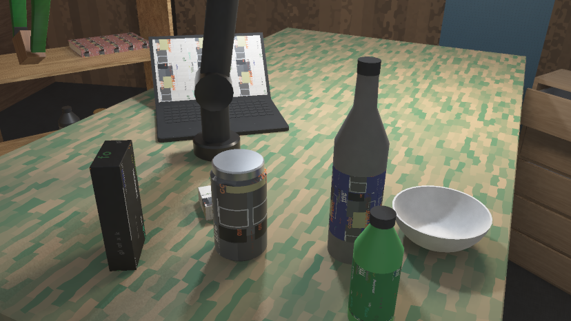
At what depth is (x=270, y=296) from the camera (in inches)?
26.07

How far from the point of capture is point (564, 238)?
193.6 centimetres

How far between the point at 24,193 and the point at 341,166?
0.599m

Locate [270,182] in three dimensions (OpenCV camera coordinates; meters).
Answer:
(-0.028, 0.042, 0.938)

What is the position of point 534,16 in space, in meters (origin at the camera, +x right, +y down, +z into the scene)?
(1.057, -0.609, 2.037)

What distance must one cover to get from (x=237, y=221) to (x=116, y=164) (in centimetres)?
18.0

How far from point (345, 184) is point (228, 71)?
0.408 m

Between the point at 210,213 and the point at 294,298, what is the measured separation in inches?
9.12

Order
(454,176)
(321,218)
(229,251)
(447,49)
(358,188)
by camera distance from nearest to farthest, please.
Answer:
(358,188), (229,251), (321,218), (454,176), (447,49)

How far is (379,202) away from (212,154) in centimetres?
42.6

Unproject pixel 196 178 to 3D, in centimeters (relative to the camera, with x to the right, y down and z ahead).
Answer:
(-17.4, 3.4, 94.8)

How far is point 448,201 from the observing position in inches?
32.30

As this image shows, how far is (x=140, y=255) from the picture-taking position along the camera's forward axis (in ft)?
2.410

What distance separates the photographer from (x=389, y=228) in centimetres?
55.1

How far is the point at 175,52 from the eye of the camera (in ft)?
4.196

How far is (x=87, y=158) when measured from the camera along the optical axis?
1.017 metres

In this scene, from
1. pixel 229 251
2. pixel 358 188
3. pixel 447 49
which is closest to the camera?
pixel 358 188

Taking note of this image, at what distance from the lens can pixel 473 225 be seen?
778mm

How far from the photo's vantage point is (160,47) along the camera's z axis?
127.2 cm

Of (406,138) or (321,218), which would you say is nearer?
(321,218)

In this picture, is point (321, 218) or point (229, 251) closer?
point (229, 251)

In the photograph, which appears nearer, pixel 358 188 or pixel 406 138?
pixel 358 188

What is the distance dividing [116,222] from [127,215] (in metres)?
0.018
